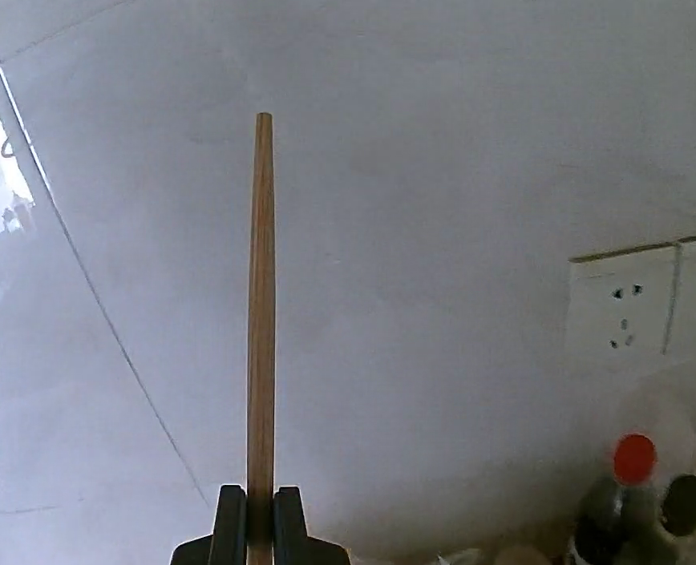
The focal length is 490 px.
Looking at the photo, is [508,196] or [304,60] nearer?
[304,60]

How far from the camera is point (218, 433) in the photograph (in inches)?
11.47

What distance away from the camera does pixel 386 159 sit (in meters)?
0.234

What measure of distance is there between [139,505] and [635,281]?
377mm

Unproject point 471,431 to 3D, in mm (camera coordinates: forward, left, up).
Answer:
(314, -85, -96)

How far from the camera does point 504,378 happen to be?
29.8cm

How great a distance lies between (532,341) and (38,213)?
11.30 inches

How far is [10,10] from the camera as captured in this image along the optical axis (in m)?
0.171

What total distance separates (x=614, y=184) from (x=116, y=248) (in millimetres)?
272

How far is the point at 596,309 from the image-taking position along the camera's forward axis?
28.4 centimetres

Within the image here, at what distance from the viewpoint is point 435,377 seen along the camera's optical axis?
0.291m

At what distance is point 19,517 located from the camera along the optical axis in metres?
0.308

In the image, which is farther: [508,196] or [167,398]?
[167,398]

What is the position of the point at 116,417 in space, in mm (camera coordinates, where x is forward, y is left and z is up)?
(277, 144, -82)

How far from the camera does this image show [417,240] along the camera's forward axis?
0.253 m

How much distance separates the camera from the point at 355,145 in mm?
229

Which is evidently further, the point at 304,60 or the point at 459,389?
the point at 459,389

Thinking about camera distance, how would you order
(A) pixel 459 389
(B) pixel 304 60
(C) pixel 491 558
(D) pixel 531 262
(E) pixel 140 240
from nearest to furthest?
(B) pixel 304 60
(E) pixel 140 240
(D) pixel 531 262
(A) pixel 459 389
(C) pixel 491 558

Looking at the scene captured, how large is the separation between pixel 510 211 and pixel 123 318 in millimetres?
215

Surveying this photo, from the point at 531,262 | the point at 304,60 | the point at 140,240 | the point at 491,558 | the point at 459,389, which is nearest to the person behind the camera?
the point at 304,60

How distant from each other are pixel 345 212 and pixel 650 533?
0.284m

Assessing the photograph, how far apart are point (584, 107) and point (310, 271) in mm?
174

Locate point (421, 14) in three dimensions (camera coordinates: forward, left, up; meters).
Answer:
(0.206, -0.038, 0.125)
